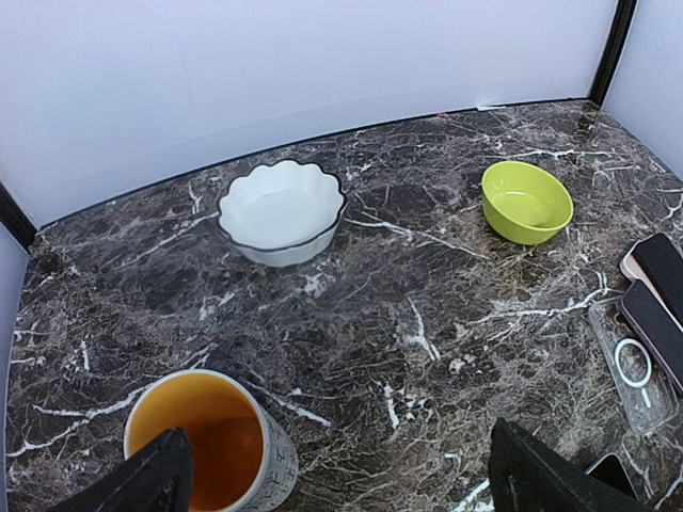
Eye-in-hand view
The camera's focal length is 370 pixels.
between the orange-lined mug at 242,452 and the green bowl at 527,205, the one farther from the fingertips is the green bowl.
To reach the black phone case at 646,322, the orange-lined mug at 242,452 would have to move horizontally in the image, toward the right.
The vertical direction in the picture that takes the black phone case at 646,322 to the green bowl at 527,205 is up.
